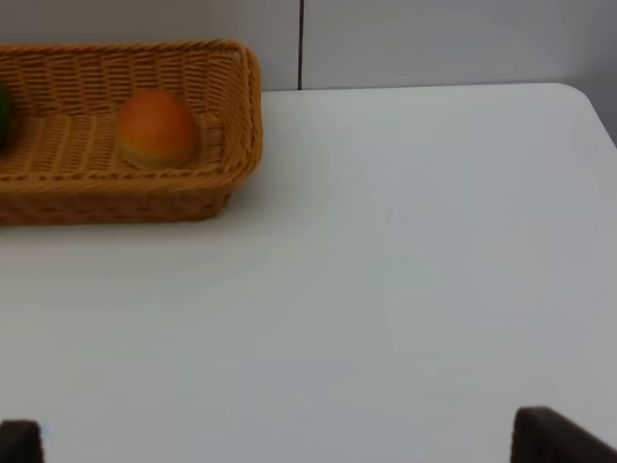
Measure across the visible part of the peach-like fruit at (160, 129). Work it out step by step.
Actual span ≈ 6.8 cm
Edges: (116, 129), (199, 129)
Span in the image = 199 - 116 = 83 px
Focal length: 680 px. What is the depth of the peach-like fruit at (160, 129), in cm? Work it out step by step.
Distance = focal length · actual span / span in the image = 680 · 6.8 / 83 = 55.7 cm
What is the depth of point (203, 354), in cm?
45.2
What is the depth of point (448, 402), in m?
0.420
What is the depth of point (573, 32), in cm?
63.2
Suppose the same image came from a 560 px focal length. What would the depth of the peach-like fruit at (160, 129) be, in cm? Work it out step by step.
Distance = focal length · actual span / span in the image = 560 · 6.8 / 83 = 45.9 cm
